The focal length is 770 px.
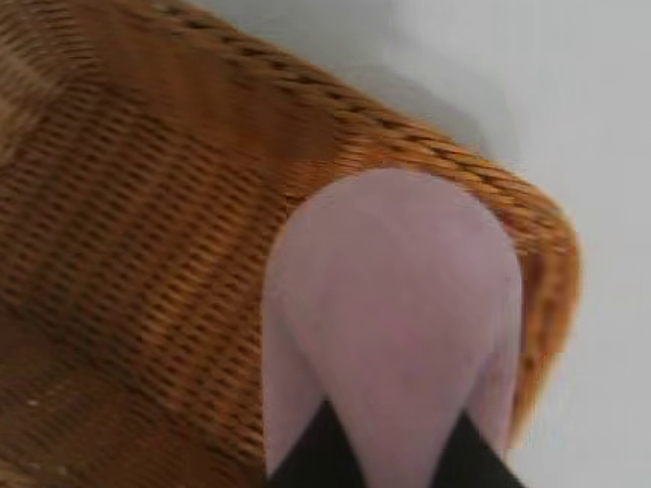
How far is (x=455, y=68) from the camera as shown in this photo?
1.200 ft

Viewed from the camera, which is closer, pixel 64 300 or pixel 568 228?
pixel 568 228

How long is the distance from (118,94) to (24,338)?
0.12m

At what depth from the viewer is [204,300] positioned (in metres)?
0.35

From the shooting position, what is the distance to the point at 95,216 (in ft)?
1.19

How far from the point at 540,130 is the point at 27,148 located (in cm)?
23.9

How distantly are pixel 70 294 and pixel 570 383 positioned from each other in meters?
0.23

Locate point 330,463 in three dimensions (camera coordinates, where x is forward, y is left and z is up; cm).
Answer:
(8.8, -0.1, -2.5)

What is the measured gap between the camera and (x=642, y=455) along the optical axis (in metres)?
0.33

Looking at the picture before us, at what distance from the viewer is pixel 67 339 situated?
1.157 ft

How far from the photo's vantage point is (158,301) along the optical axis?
35.3 cm

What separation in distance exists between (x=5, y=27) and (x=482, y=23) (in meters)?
0.21

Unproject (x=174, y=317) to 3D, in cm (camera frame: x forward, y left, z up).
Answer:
(35.2, 6.7, -3.2)

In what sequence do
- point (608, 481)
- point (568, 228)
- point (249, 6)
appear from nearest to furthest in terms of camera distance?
point (568, 228) → point (608, 481) → point (249, 6)

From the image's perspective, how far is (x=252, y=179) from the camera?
361 mm

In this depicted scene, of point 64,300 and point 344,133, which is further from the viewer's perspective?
point 64,300

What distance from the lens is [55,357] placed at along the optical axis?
34.3 centimetres

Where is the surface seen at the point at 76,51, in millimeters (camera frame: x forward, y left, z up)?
(360, 112, 87)

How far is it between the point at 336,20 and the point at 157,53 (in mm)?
93

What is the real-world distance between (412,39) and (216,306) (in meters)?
0.16

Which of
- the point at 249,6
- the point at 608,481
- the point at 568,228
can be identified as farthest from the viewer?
the point at 249,6

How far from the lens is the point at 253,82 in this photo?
30.4 cm
